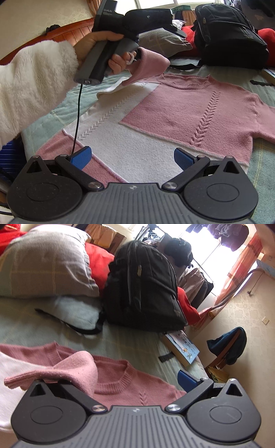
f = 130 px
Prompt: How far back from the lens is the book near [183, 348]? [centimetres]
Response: 62.5 centimeters

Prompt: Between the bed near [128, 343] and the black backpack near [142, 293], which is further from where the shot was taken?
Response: the bed

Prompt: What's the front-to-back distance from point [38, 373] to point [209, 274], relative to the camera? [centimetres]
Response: 188.7 centimeters

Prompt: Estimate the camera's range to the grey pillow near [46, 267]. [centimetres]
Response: 26.5 centimeters

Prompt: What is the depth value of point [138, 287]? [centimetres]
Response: 35.7 centimeters

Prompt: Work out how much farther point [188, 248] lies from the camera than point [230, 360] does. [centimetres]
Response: 17.8 centimeters

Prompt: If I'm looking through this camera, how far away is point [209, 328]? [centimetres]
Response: 164.9 centimeters

